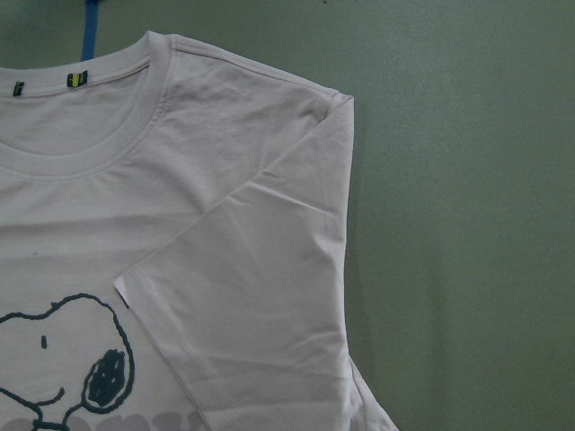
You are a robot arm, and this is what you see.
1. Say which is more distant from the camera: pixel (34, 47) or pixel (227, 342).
pixel (34, 47)
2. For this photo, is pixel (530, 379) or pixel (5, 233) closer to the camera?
pixel (530, 379)
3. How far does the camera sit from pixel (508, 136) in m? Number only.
0.282
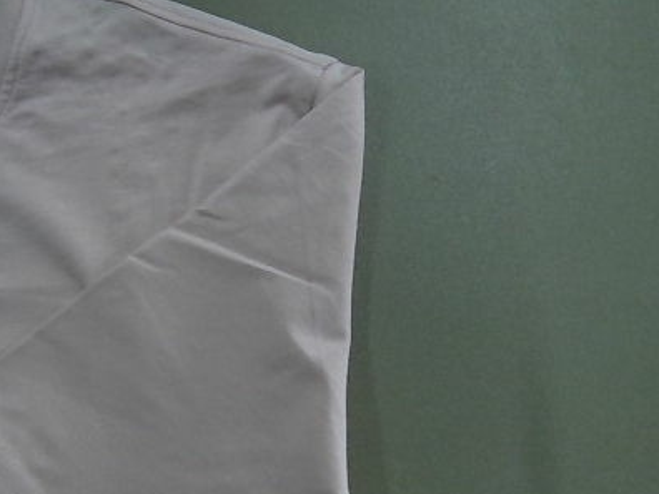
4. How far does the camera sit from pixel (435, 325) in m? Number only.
0.280
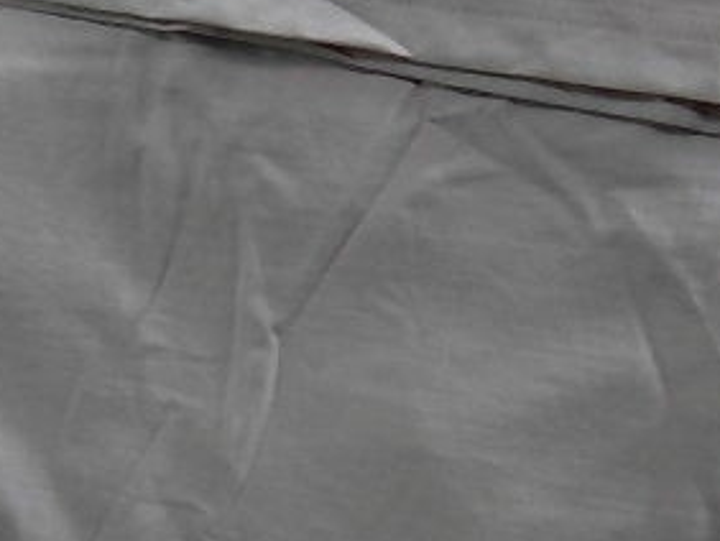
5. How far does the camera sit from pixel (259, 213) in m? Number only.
0.303
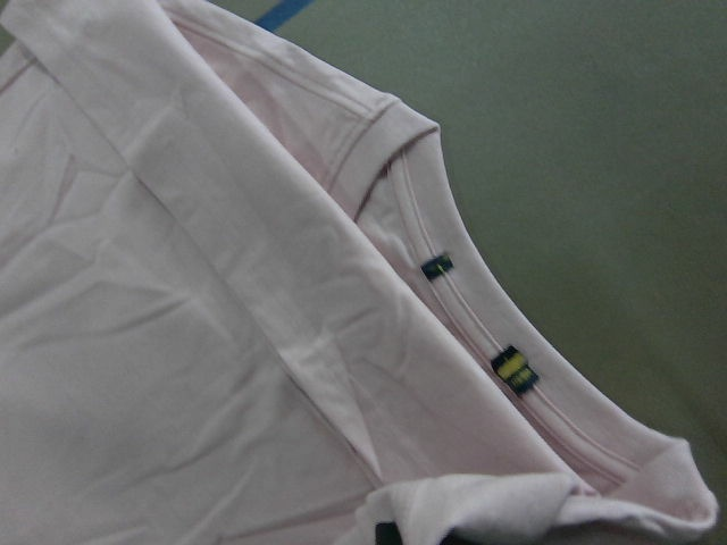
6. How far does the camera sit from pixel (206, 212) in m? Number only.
0.242
